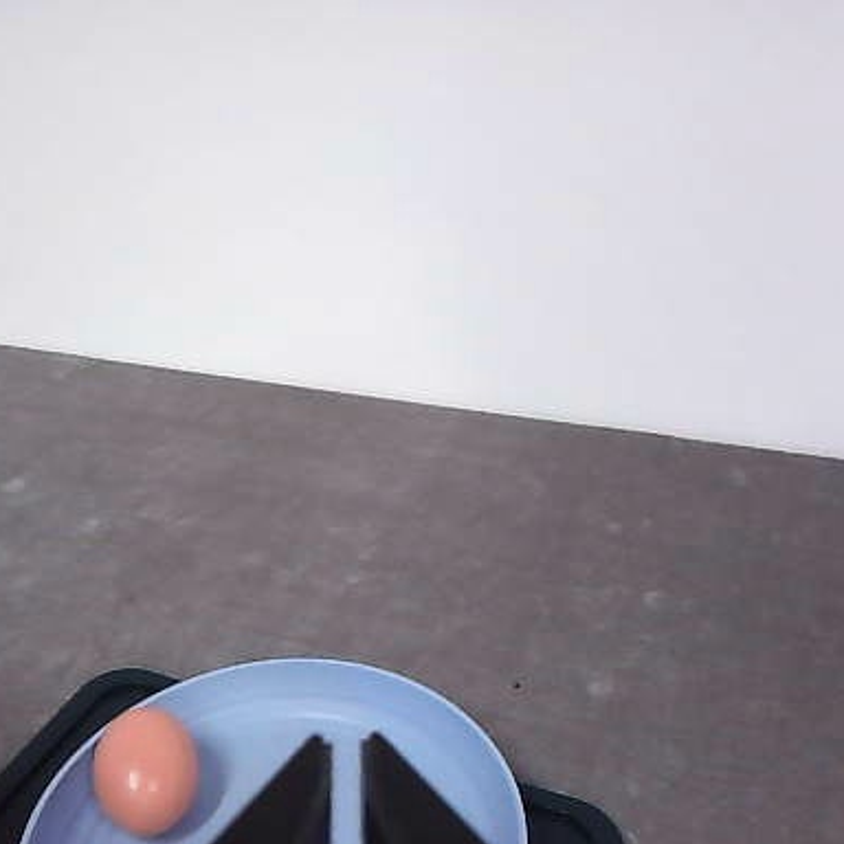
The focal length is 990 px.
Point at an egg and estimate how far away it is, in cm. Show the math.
Position in the image: (143, 770)
Edge pixels: (146, 708), (146, 836)
Span in pixels = 836 - 708 = 128 px
Physical span: about 5.2 cm
Distance = focal length * physical span / span in pixels = 990 * 5.2 / 128 = 40.2 cm
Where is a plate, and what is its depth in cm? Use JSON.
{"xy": [456, 770], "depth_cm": 43.0}
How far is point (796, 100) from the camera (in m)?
0.590
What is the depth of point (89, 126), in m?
0.759
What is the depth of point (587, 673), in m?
0.515
